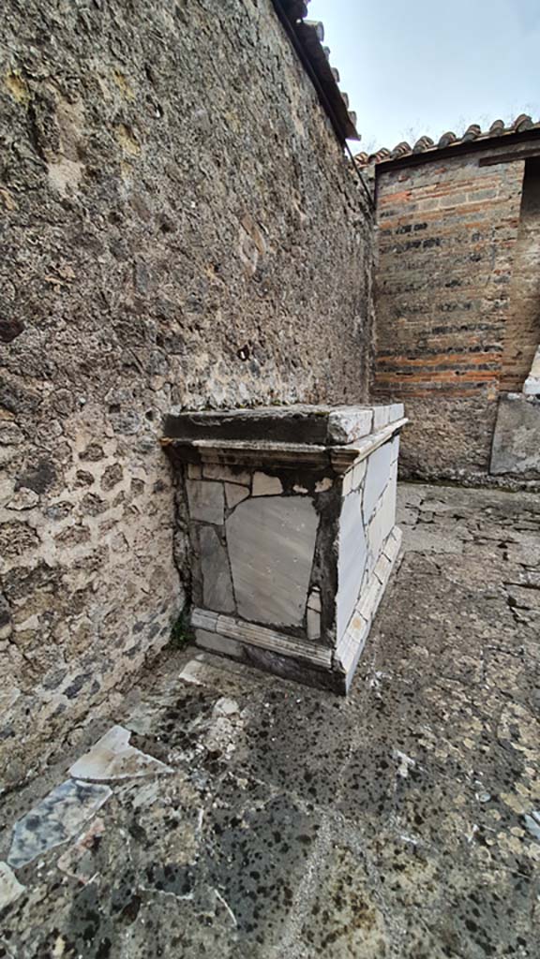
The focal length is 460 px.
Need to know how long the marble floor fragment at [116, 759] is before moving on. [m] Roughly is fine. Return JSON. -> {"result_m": 0.4}
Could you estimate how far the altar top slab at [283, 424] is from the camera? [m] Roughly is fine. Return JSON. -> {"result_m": 1.9}
